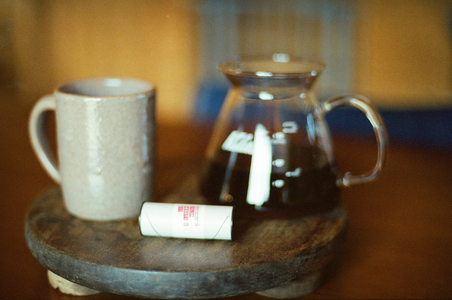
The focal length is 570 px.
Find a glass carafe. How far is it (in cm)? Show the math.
Pixel: (277, 141)
Opposite edges: (262, 214), (295, 61)
Span in pixels = √((295 - 262)² + (214 - 61)²) = 157 px
True span ≈ 12.0 cm
Distance from the camera = focal length · true span / span in pixels = 570 · 12.0 / 157 = 43.6 cm
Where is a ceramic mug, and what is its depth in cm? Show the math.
Pixel: (99, 144)
Opposite edges: (91, 79), (110, 219)
Span in pixels = √((110 - 91)² + (219 - 79)²) = 141 px
True span ≈ 10.2 cm
Distance from the camera = focal length · true span / span in pixels = 570 · 10.2 / 141 = 41.2 cm
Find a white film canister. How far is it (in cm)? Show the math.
Pixel: (186, 220)
Opposite edges: (138, 218), (232, 223)
Span in pixels = √((232 - 138)² + (223 - 218)²) = 94 px
True span ≈ 6.4 cm
Distance from the camera = focal length · true span / span in pixels = 570 · 6.4 / 94 = 38.8 cm
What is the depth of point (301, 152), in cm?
43.7
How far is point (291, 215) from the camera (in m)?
0.424
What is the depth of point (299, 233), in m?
0.403
